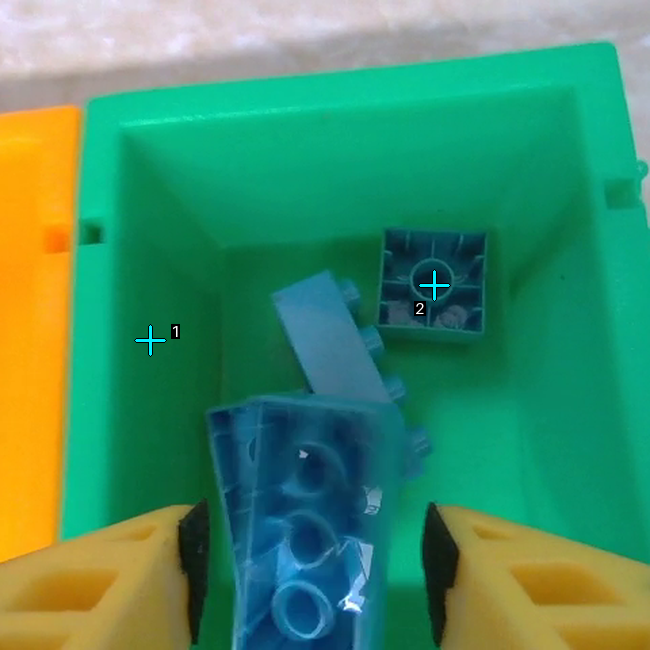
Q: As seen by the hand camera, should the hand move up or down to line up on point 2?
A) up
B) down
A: A)
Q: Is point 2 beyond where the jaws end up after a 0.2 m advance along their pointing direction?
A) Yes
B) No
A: B)
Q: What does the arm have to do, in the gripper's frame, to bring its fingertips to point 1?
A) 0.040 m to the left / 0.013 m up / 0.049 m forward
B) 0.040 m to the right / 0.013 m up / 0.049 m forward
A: A)
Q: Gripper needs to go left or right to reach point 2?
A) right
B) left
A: A)
